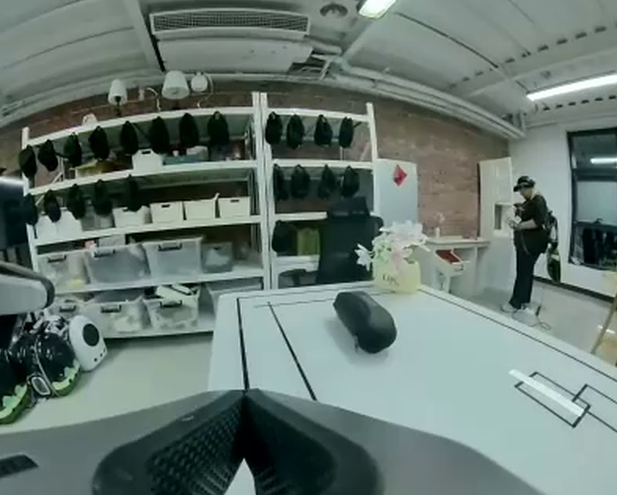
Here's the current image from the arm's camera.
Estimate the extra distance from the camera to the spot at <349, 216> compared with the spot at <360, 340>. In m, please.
Around 1.49 m, I think.
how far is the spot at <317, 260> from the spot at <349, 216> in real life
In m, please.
They're about 0.50 m apart.
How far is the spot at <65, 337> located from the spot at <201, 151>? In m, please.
My estimate is 1.79 m.
